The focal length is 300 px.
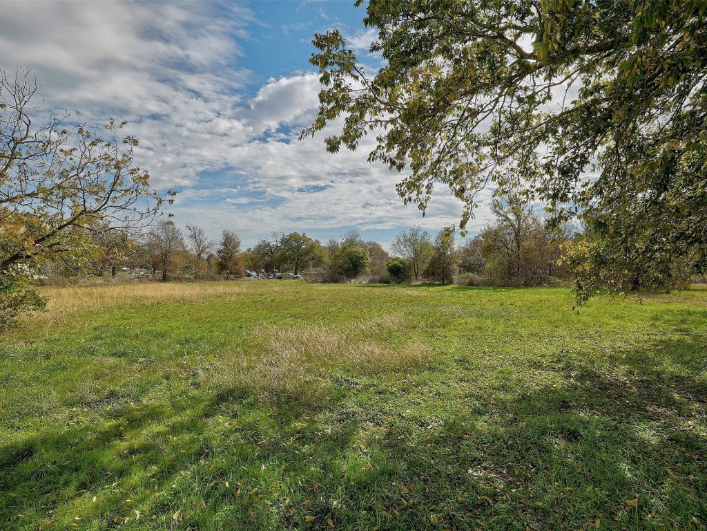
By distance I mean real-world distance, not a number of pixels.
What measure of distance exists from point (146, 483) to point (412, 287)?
26.0m

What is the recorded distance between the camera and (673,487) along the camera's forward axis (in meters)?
3.19

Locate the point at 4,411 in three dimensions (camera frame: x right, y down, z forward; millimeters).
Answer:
(-5432, 2272, 4508)

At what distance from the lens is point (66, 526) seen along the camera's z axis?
2.65 metres

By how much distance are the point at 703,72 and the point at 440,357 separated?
6.19 meters

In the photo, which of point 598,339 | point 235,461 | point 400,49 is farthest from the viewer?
point 598,339

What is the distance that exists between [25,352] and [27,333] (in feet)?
8.22

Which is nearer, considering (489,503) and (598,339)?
(489,503)

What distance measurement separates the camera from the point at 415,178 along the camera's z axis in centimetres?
613

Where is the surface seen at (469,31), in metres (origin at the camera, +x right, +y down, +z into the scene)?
(1.60, -3.23, 4.23)

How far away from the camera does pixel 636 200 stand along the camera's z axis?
551cm

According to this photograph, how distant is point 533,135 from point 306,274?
5300 centimetres

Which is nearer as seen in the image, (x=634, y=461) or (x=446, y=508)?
(x=446, y=508)

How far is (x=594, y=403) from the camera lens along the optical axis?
5.10m

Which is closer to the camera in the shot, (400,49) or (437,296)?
(400,49)

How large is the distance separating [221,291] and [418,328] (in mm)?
19023

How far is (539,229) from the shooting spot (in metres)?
28.7

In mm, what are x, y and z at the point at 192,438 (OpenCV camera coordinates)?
(-2191, 2339, 4024)

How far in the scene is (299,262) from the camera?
62.6 meters

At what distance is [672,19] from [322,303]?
16239 millimetres

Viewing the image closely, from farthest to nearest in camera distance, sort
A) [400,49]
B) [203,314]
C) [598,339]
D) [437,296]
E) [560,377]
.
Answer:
1. [437,296]
2. [203,314]
3. [598,339]
4. [560,377]
5. [400,49]

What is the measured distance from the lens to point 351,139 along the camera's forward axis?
5365 mm

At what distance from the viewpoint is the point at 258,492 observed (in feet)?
10.3
